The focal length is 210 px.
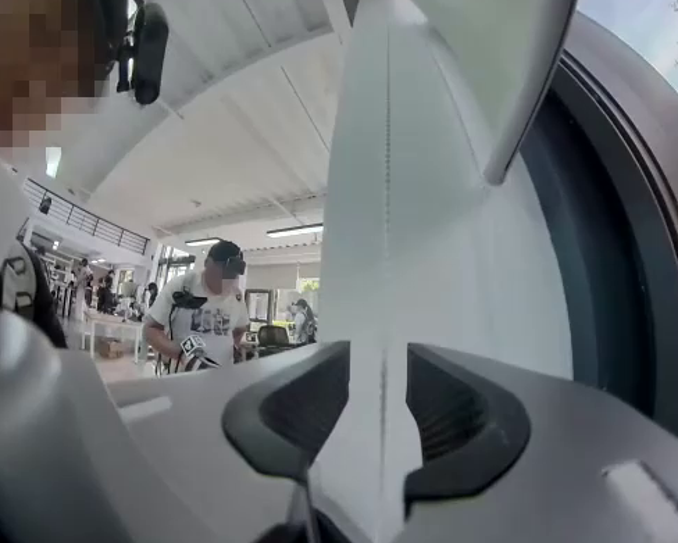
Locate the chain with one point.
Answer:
[386,163]

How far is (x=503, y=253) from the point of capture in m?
0.15

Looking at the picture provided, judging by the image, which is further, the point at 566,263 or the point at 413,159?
the point at 413,159

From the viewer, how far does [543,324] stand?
12.9 centimetres

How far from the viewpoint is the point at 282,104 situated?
1492 millimetres

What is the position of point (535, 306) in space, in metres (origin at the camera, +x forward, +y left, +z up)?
(0.133, -0.166, -0.036)

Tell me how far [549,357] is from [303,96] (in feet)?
6.71

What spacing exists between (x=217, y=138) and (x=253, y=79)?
89.3 centimetres

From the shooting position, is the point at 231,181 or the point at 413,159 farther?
the point at 231,181

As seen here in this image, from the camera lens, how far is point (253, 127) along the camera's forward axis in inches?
68.86

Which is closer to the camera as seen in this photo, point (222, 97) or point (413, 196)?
point (413, 196)

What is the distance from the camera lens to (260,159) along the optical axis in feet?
7.27

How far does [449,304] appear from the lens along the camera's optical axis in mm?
156

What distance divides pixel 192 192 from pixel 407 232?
152.13 inches

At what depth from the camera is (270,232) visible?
3.65 meters

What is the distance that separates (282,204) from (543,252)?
3373 mm

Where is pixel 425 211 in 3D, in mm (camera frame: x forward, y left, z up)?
(174, -79, 54)

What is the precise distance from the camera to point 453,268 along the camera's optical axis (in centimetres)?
16.1
